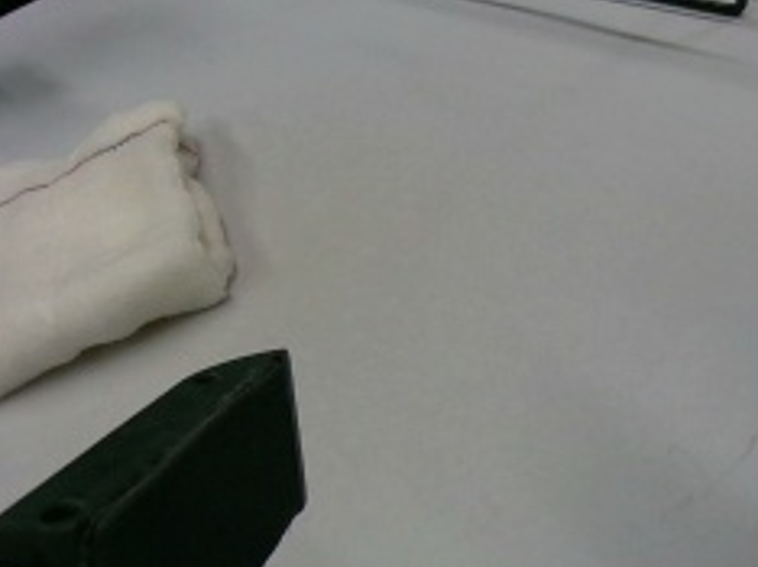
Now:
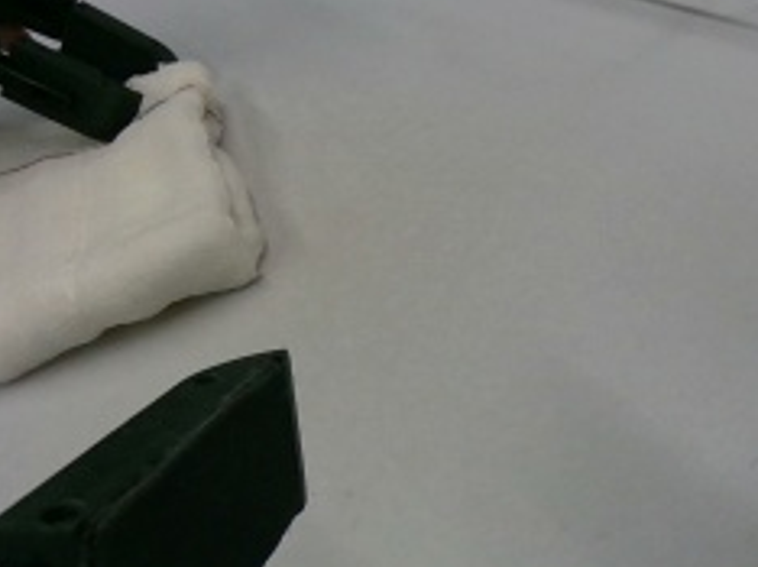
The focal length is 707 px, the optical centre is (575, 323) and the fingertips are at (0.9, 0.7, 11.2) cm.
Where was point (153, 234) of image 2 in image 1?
[127, 259]
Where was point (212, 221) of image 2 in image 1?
[182, 246]
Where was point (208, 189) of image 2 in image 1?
[180, 216]
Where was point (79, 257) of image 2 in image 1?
[58, 283]
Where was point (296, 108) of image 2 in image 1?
[269, 141]
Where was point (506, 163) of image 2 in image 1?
[462, 185]
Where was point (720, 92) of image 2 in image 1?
[659, 112]
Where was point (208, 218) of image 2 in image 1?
[179, 243]
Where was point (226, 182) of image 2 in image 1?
[197, 210]
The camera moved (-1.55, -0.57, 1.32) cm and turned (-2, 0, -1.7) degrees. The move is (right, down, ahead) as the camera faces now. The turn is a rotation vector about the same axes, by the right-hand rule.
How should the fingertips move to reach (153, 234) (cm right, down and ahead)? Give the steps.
Match in image 1: (127, 259)
Lens distortion: small
Without the rotation = (127, 259) rotated by (2, 0, 1.7) degrees = (128, 221)
Disparity in x = 128 - 153 = -25 px
Pixels from centre = 128 - 575 = -447 px
Depth = (focal length * move right - pixels from centre * move ahead) / disparity = (707 * (-1.55) - (-447) * 1.32) / (-25) = (-1095.85 - (-590.04)) / (-25) = -505.81 / (-25) = 20.2 cm
Right of the camera = (x - centre x) * depth / focal length = (153 - 575) * 20.2 / 707 = -12.1 cm
Down from the camera = (y - centre y) * depth / focal length = (234 - 323) * 20.2 / 707 = -2.5 cm
From the fingertips = (right, down, depth) - fingertips = (-12.1, -2.5, 20.2) - (0.9, 0.7, 11.2) = (-13.0, -3.2, 9.0) cm
Between the fingers? no
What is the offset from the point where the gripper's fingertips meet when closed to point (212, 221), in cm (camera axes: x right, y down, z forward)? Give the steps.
Match in image 1: (182, 246)
Lens distortion: small
Without the rotation = (182, 246) rotated by (2, 0, 1.7) degrees = (183, 209)
Disparity in x = 183 - 212 = -29 px
Pixels from centre = 183 - 575 = -392 px
Depth = (focal length * move right - pixels from centre * move ahead) / disparity = (707 * (-1.55) - (-392) * 1.32) / (-29) = (-1095.85 - (-517.44)) / (-29) = -578.41 / (-29) = 19.9 cm
Right of the camera = (x - centre x) * depth / focal length = (212 - 575) * 19.9 / 707 = -10.2 cm
Down from the camera = (y - centre y) * depth / focal length = (221 - 323) * 19.9 / 707 = -2.9 cm
From the fingertips = (right, down, depth) - fingertips = (-10.2, -2.9, 19.9) - (0.9, 0.7, 11.2) = (-11.1, -3.6, 8.7) cm
Between the fingers? no
